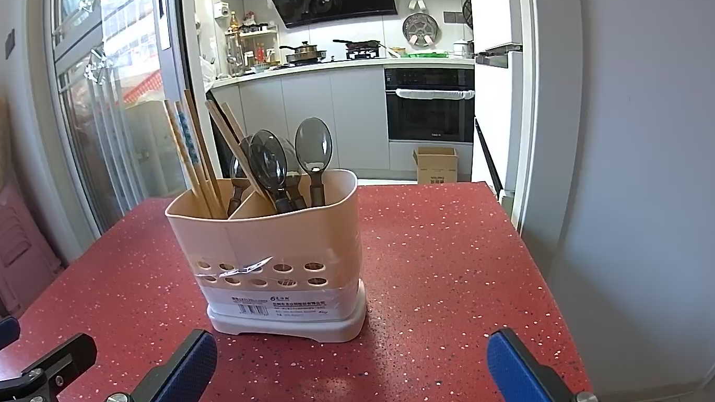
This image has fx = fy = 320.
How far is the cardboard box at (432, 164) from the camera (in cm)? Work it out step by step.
Physical size ~ 23.0 cm
Edge pixels: (416, 165), (457, 163)
Apparent size = sqrt((457 - 416)**2 + (165 - 163)**2) = 41 px
Distance = focal length * physical size / apparent size = 320 * 23.0 / 41 = 179.5 cm
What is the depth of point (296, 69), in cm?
180.2
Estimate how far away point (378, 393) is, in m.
0.226
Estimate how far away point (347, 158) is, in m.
2.049
